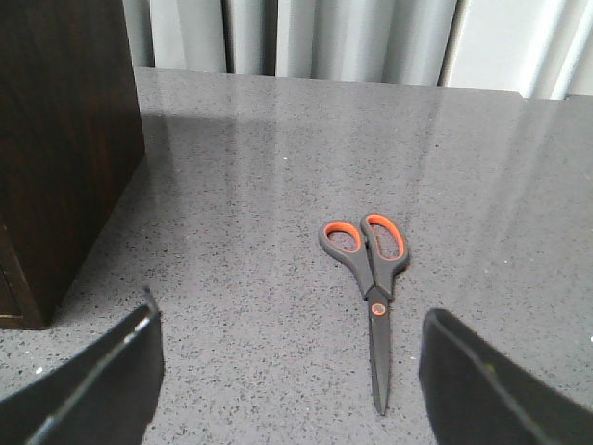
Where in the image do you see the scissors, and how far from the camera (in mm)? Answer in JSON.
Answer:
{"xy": [371, 287], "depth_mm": 374}

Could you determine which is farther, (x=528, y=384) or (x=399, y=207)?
(x=399, y=207)

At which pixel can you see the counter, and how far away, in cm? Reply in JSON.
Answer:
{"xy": [276, 142], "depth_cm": 56.9}

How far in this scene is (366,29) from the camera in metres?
0.674

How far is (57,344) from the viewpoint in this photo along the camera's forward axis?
12.97 inches

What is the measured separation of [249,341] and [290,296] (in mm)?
53

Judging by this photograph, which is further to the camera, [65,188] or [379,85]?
[379,85]

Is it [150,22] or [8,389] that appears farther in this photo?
[150,22]

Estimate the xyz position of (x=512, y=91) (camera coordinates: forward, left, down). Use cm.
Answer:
(71.7, -33.0, -20.1)

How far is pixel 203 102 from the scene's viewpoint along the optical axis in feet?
2.101

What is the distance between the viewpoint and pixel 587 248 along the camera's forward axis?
437 millimetres

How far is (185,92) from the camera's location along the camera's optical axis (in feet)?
2.171

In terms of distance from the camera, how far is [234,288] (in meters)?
0.379

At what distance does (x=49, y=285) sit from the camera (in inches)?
13.24

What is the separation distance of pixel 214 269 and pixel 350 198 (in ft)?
0.543

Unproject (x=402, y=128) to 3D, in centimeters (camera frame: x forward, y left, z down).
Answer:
(61.1, -13.9, -12.2)

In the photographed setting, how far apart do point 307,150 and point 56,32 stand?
300mm

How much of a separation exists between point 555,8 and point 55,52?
61.7 centimetres

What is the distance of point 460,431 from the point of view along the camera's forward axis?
9.5 centimetres
